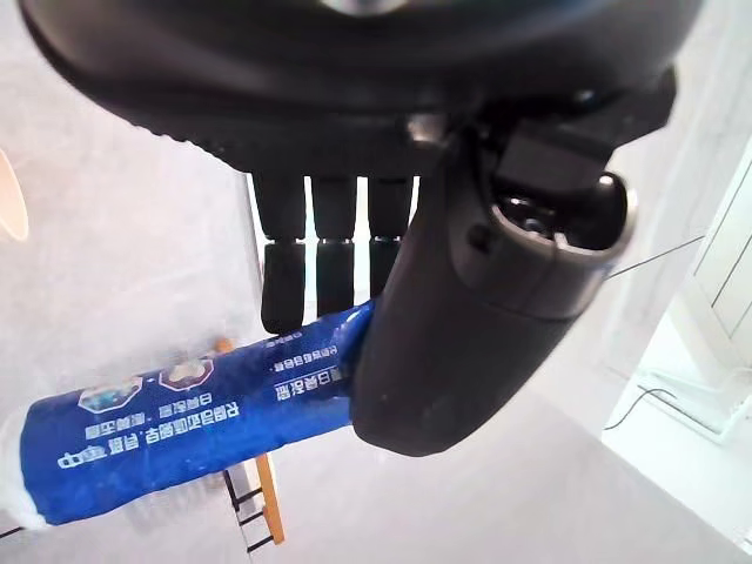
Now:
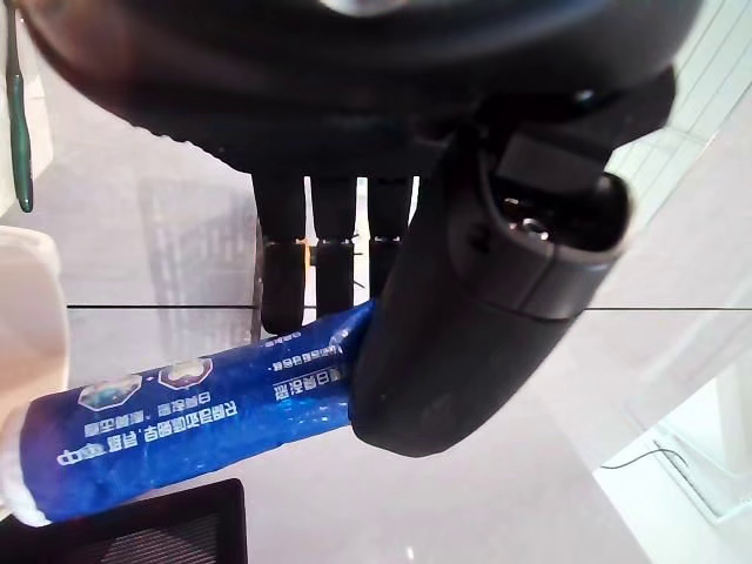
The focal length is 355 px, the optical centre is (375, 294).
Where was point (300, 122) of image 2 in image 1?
on the gripper
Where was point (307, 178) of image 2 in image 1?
on the gripper
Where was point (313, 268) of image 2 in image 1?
moved
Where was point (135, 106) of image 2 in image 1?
on the gripper
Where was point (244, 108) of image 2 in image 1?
on the gripper
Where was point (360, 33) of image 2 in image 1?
on the gripper
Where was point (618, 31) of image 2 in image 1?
on the gripper
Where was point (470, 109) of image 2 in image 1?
on the gripper
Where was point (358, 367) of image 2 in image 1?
on the gripper
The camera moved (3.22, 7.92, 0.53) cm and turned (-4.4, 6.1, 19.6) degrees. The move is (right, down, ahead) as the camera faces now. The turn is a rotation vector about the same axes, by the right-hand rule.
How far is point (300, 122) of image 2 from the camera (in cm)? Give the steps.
In image 1: it moves with the camera, so can't triangulate
Depth ~ 5.7 cm
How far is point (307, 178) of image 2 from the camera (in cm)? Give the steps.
In image 1: it moves with the camera, so can't triangulate
Depth ~ 5.9 cm
